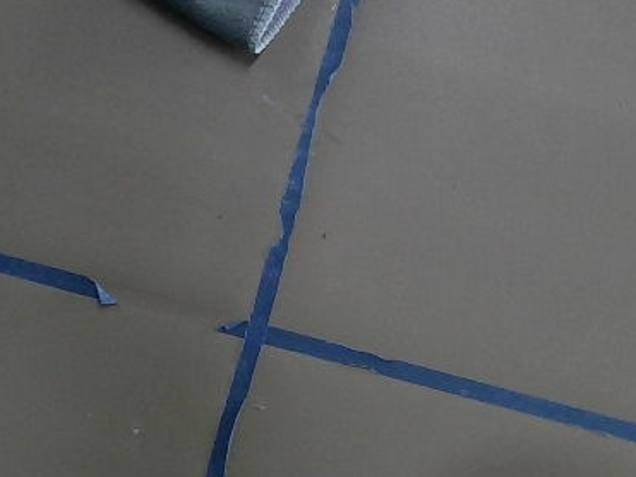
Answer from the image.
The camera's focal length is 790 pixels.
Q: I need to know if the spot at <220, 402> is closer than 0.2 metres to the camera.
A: No.
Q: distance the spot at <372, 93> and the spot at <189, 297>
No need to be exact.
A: Roughly 0.14 metres.
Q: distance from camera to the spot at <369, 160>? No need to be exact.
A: Roughly 0.42 metres.
